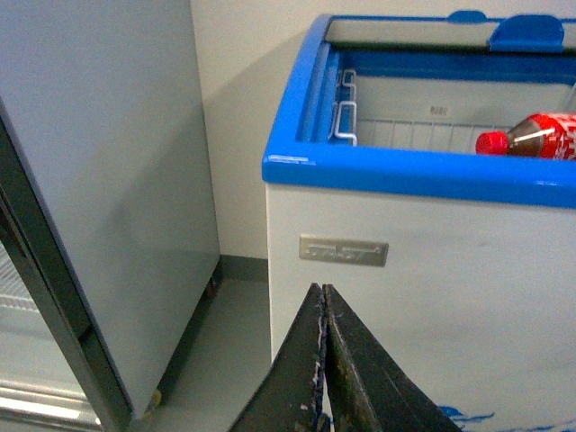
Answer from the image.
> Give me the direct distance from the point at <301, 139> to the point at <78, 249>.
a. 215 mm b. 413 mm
b
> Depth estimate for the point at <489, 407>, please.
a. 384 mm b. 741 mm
a
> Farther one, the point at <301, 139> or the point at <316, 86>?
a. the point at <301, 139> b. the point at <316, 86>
b
